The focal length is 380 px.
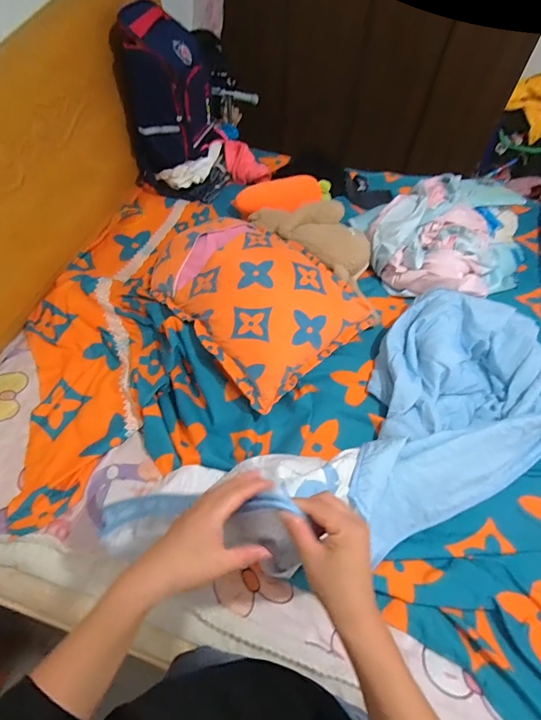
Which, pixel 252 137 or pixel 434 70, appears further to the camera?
pixel 252 137

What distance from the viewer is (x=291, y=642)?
73.6 centimetres

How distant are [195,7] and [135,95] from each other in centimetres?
102.4

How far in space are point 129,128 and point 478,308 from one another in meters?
1.397

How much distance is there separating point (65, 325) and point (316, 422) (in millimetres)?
813

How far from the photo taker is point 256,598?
0.777 metres

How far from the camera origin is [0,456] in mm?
944

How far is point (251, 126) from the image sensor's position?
7.919 ft

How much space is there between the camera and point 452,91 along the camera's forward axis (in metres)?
2.066

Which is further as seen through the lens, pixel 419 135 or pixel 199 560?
pixel 419 135

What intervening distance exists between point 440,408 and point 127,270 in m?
1.094

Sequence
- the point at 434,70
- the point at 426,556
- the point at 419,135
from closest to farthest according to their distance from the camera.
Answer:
the point at 426,556 < the point at 434,70 < the point at 419,135

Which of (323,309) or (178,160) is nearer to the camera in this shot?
(323,309)

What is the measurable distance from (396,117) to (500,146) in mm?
659

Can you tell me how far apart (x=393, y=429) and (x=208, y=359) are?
52.0cm

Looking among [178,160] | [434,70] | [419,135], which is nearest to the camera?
[178,160]

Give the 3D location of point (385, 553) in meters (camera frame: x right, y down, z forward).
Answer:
(0.239, 0.406, 0.795)

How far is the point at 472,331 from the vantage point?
3.482ft

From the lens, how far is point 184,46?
4.336 ft

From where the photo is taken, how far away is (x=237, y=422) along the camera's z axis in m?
1.010

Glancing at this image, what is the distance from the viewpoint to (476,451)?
0.889m

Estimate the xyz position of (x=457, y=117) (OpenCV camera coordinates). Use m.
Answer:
(1.036, -1.348, 2.115)

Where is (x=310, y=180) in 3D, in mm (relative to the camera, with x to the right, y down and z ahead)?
(144, -644, 1362)
